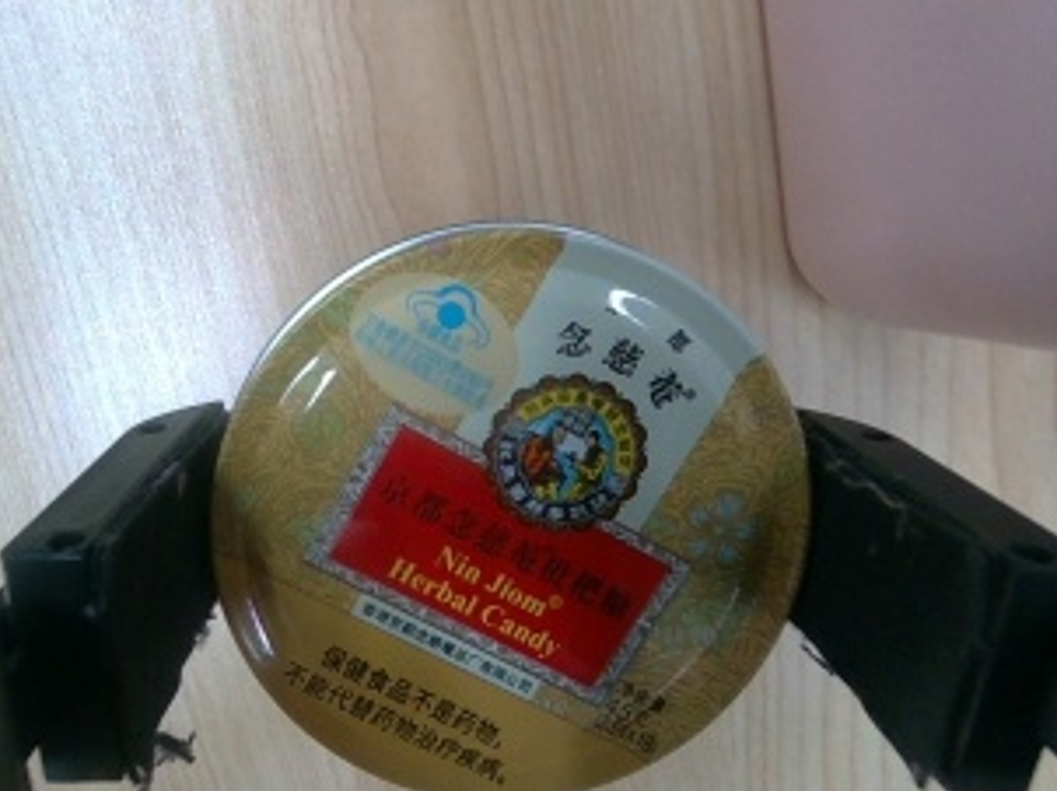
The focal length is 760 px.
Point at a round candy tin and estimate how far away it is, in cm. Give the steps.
Position in the image: (512, 516)
Opposite edges: (215, 512), (806, 512)
Size in pixels = 806 - 215 = 591 px
Actual size ~ 6.5 cm
Depth = focal length * actual size / size in pixels = 760 * 6.5 / 591 = 8.4 cm
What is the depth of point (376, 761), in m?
0.088
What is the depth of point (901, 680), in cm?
7.4
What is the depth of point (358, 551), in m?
0.083
